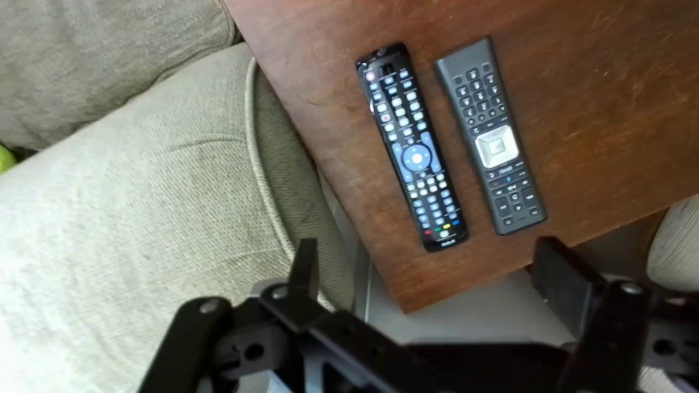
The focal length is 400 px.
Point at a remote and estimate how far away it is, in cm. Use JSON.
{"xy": [384, 69], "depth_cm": 35.7}
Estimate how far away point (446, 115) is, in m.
0.396
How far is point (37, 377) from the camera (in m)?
0.356
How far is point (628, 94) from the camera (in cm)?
38.1
